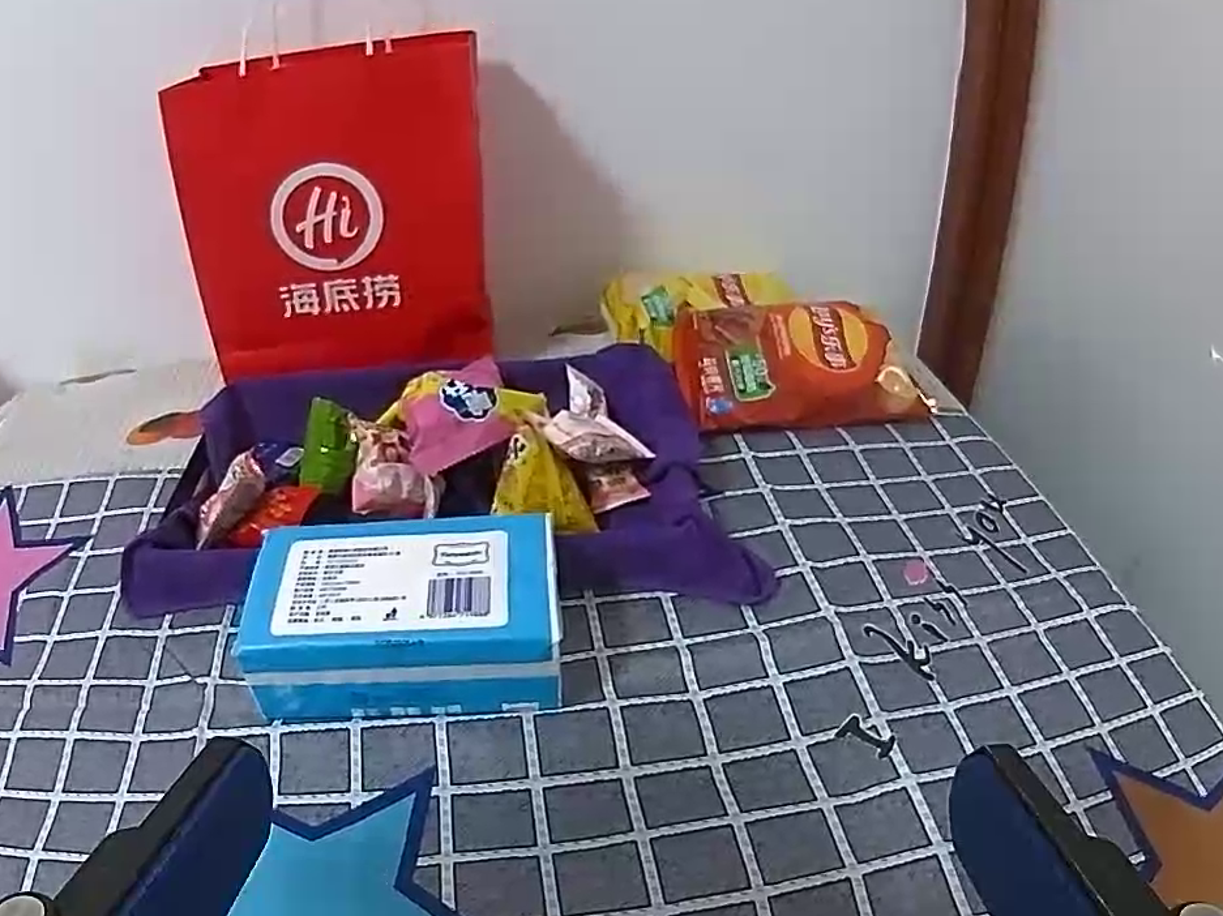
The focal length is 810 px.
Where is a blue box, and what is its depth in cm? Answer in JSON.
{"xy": [433, 615], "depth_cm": 36.1}
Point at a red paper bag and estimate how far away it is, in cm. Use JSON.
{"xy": [324, 172], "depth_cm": 50.2}
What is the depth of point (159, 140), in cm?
55.4
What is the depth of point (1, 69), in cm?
46.7
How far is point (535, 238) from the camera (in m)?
0.686
